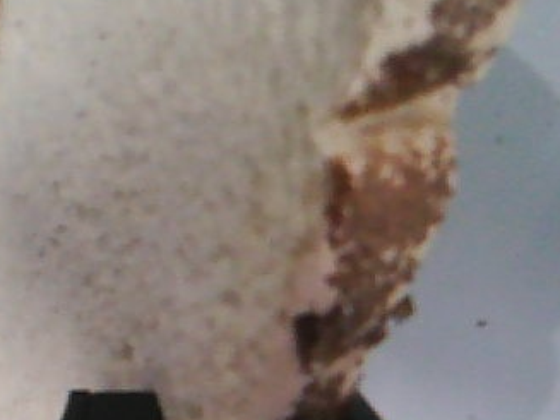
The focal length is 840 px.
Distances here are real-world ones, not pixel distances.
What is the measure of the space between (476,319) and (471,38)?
73 millimetres

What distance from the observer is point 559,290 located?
13.9 centimetres

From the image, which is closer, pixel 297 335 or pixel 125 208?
pixel 297 335

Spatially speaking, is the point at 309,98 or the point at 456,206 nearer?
the point at 309,98

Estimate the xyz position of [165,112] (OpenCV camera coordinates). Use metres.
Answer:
(-0.014, -0.012, 0.104)

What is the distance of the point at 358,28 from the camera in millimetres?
81

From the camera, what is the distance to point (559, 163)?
0.448 ft

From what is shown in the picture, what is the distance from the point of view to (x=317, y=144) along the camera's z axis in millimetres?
84

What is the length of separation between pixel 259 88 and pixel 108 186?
0.033 m

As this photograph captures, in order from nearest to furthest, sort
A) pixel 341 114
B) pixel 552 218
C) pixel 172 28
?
pixel 341 114 → pixel 172 28 → pixel 552 218

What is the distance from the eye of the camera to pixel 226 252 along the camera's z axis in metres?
0.095

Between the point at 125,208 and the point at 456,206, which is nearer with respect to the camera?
the point at 125,208

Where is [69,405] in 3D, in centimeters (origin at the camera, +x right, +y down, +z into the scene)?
(-2.4, 2.2, 9.5)

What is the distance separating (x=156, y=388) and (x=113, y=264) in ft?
0.063

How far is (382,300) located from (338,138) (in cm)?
1.7

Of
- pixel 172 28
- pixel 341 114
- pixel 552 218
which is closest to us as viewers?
pixel 341 114

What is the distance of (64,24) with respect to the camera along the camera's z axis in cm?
12.1

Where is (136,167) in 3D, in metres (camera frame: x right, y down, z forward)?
(-0.019, -0.006, 0.110)

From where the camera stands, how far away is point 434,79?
3.27 inches

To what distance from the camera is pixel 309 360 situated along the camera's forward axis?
0.084 m

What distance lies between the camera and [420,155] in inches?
3.30

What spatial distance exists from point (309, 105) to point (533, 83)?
0.208ft

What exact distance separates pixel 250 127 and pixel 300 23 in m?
0.012
